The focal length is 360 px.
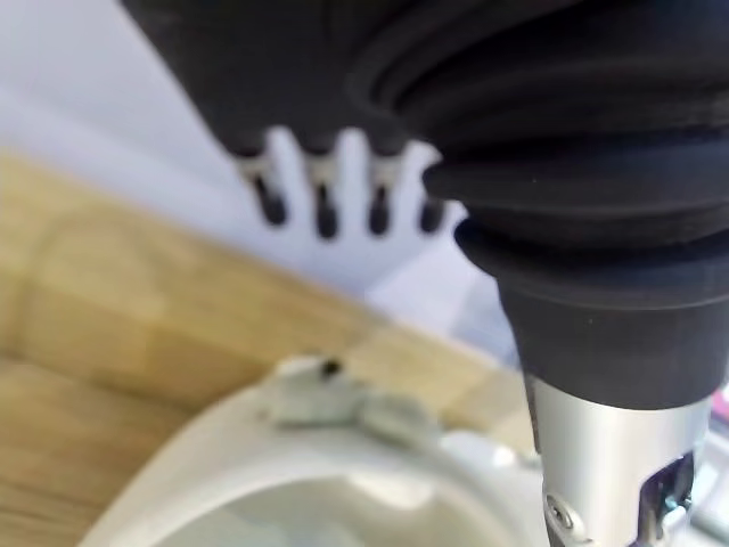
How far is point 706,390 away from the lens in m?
0.08

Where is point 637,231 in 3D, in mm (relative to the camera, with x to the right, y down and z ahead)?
(46, -11, 62)

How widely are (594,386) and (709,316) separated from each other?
2.7cm

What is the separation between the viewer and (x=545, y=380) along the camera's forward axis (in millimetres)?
96

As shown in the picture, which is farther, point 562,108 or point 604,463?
point 604,463

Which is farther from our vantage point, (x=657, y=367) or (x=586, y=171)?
(x=657, y=367)

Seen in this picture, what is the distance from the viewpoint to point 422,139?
0.08 m

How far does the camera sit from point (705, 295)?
0.206 ft

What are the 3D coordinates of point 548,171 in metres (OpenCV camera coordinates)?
(0.029, -0.020, 0.058)

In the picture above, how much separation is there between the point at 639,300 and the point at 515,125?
38 millimetres

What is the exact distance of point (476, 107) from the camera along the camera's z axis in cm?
6.4

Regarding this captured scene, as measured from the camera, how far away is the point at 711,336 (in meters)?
0.08

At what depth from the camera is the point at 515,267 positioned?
0.07 m

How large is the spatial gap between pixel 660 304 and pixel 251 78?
9.4 centimetres

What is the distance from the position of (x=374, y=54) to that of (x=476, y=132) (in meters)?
0.02

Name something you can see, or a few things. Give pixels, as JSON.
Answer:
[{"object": "slipper", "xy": [342, 480]}]

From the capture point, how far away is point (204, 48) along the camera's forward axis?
0.07 meters
